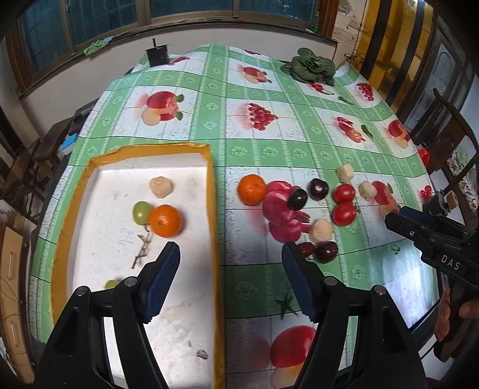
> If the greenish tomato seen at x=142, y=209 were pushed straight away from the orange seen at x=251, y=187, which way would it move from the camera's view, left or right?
left
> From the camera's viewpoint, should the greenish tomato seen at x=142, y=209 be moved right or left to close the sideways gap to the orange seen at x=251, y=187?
right
